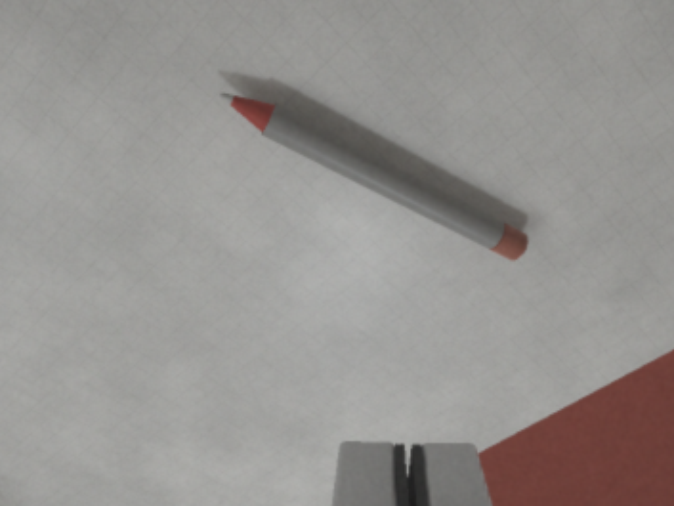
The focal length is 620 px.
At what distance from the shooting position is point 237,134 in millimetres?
209

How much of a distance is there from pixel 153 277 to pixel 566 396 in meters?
0.191

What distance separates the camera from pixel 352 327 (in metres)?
0.257

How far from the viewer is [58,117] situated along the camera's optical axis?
0.206 meters

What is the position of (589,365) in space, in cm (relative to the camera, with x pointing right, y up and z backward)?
(11.2, -5.0, -26.9)

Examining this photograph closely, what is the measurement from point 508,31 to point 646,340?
0.492ft

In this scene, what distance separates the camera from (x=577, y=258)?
236mm

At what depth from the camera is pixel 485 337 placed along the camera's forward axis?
0.853 feet

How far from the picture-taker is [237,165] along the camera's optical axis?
21.5cm

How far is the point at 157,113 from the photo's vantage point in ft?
0.672

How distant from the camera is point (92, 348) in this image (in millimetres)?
265

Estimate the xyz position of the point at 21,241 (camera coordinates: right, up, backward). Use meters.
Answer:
(-0.118, 0.004, -0.234)
